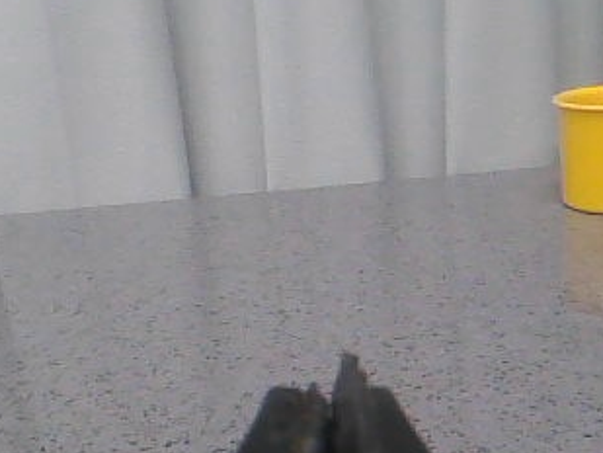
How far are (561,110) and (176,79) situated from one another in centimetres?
27.9

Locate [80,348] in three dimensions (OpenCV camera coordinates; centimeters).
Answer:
(-10.3, 5.7, 45.3)

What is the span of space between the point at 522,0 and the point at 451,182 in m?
0.136

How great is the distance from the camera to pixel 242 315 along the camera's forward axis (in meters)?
0.474

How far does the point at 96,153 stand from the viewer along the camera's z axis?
702 millimetres

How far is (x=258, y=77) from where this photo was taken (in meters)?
0.695

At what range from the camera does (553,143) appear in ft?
2.314

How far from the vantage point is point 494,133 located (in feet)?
2.297

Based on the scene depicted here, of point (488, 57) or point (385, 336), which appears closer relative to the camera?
point (385, 336)

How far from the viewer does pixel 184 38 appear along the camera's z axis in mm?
695

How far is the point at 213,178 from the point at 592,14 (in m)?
0.302

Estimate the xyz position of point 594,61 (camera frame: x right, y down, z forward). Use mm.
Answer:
(215, -121, 698)

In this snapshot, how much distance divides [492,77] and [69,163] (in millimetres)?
313

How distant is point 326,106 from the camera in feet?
2.277

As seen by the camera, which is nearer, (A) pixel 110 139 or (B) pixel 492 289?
(B) pixel 492 289

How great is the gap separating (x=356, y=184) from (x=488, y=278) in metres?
0.238

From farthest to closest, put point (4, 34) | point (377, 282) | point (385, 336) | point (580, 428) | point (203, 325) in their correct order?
1. point (4, 34)
2. point (377, 282)
3. point (203, 325)
4. point (385, 336)
5. point (580, 428)

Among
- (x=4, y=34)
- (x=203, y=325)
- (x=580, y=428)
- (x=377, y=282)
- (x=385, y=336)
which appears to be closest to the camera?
(x=580, y=428)

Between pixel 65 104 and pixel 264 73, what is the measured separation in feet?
0.471

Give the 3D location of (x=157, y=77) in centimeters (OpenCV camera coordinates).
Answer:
(-10.3, -10.6, 68.7)

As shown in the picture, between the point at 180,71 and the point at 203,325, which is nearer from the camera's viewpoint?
the point at 203,325

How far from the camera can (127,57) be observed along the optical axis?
681 mm

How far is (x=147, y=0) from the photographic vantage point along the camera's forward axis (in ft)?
2.207
